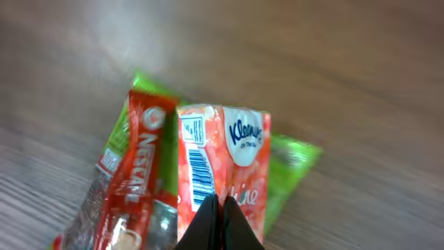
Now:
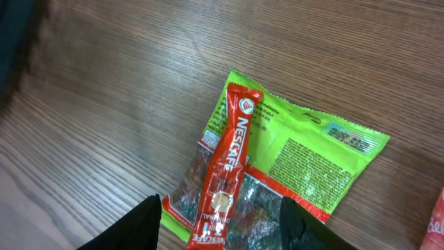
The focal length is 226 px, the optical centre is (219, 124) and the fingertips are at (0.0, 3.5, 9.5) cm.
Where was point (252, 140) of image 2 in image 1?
[165, 159]
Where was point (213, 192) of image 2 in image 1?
[111, 233]
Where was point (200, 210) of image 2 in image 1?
out of view
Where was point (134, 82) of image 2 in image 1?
[16, 82]
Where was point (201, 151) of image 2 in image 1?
[100, 177]
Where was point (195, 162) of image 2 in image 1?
[93, 190]
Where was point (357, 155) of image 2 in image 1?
[287, 171]
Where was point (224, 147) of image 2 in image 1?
[125, 173]
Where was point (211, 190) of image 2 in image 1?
[109, 231]
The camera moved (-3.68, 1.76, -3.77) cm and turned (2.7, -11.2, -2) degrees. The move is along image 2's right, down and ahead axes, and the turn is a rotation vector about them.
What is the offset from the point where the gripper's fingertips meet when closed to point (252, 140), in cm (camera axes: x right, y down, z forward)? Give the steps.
In image 1: (165, 159)
Lens distortion: small
Corrected for the turn = (165, 159) rotated by (-2.7, 11.2, 2) degrees = (209, 168)
Disparity in x = 209 - 252 = -43 px
Pixels from centre = 209 - 219 = -10 px
Depth = (focal length * move right - pixels from centre * move ahead) / disparity = (226 * (-3.68) - (-10) * (-3.77)) / (-43) = (-831.68 - 37.7) / (-43) = -869.38 / (-43) = 20.2 cm
Right of the camera = (x - centre x) * depth / focal length = (252 - 219) * 20.2 / 226 = 2.9 cm
Down from the camera = (y - centre y) * depth / focal length = (140 - 124) * 20.2 / 226 = 1.4 cm
From the fingertips = (right, down, depth) - fingertips = (2.9, 1.4, 20.2) - (0.0, 3.5, 9.5) = (2.9, -2.1, 10.7) cm
Between the fingers? no
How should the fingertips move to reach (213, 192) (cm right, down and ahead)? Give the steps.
In image 1: (111, 233)
Lens distortion: small
Corrected for the turn = (111, 233) rotated by (-2.7, 11.2, 2) degrees = (156, 235)
Disparity in x = 156 - 213 = -57 px
Pixels from centre = 156 - 219 = -63 px
Depth = (focal length * move right - pixels from centre * move ahead) / disparity = (226 * (-3.68) - (-63) * (-3.77)) / (-57) = (-831.68 - 237.51) / (-57) = -1069.19 / (-57) = 18.8 cm
Right of the camera = (x - centre x) * depth / focal length = (213 - 219) * 18.8 / 226 = -0.5 cm
Down from the camera = (y - centre y) * depth / focal length = (192 - 124) * 18.8 / 226 = 5.7 cm
From the fingertips = (right, down, depth) - fingertips = (-0.5, 5.7, 18.8) - (0.0, 3.5, 9.5) = (-0.5, 2.2, 9.3) cm
Between the fingers? no
